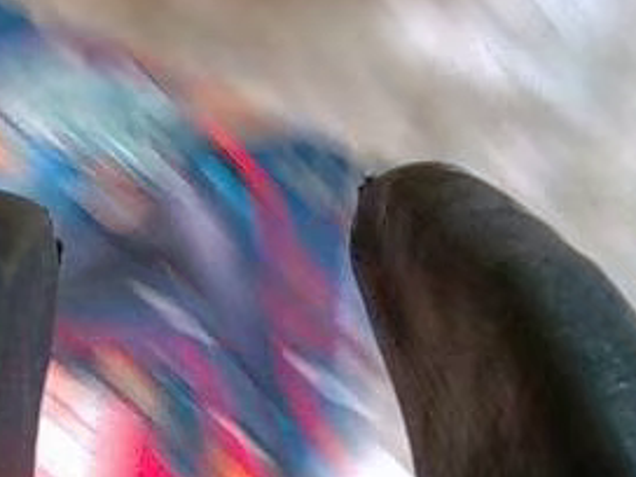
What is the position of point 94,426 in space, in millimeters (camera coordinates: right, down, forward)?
(-60, 50, 241)

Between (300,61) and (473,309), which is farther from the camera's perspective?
(300,61)

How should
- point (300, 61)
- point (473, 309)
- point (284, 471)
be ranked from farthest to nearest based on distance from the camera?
point (300, 61) → point (284, 471) → point (473, 309)

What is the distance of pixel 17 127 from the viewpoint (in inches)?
10.40

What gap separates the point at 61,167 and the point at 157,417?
7.7 cm

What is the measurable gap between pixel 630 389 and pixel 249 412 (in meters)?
0.191

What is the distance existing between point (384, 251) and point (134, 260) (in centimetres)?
16.9

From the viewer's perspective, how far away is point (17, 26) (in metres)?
0.275

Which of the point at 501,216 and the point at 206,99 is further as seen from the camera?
the point at 206,99

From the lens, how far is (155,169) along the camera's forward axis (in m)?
0.266

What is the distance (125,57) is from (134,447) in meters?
0.115

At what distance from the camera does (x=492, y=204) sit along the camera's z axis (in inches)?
3.30

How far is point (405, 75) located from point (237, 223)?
0.247 ft

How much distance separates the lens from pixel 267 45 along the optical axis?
293 millimetres

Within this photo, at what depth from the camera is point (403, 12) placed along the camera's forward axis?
30.6 cm

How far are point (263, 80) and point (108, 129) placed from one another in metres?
0.050

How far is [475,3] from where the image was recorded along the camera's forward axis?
0.311m

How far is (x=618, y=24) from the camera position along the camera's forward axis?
318 mm

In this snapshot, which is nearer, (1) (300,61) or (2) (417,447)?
(2) (417,447)

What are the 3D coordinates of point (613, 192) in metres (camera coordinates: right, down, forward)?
(0.089, -0.013, 0.299)

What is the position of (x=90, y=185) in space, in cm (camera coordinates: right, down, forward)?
(-6.5, -1.5, 26.2)

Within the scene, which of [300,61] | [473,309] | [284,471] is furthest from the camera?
[300,61]

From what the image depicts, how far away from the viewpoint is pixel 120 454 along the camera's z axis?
0.240 m
